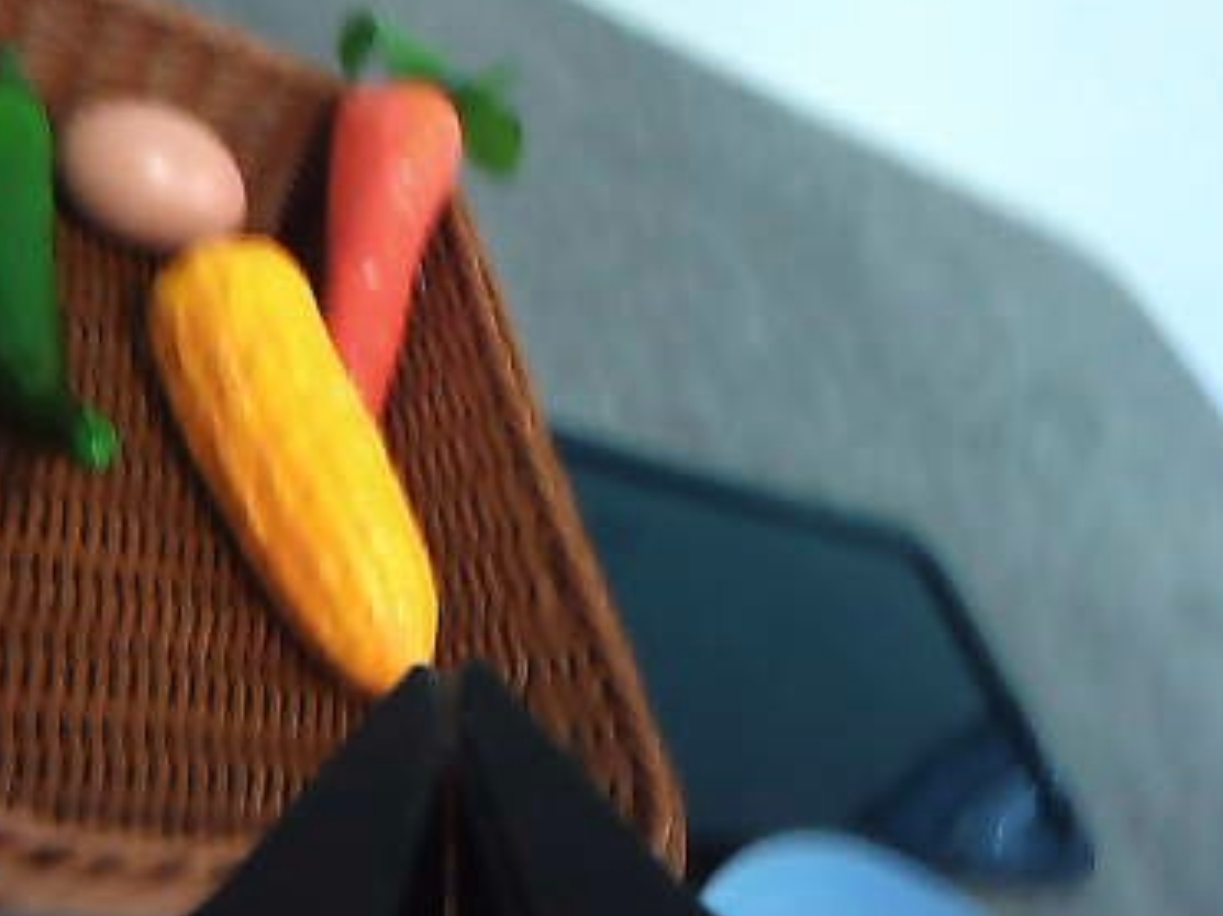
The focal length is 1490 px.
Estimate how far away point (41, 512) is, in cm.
37.0
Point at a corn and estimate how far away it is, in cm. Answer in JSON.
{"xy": [298, 453], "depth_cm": 37.9}
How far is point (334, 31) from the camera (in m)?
0.668
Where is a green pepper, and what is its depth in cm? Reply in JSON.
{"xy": [4, 252], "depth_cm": 38.7}
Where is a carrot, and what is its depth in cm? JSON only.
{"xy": [387, 212], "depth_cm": 45.8}
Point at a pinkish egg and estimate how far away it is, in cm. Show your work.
Pixel: (153, 166)
Opposite edges: (151, 100), (151, 248)
Size in pixels = 248 - 100 = 148 px
Actual size: about 4.4 cm
Distance from the camera = focal length * actual size / size in pixels = 1490 * 4.4 / 148 = 44.3 cm
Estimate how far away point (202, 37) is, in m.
0.468
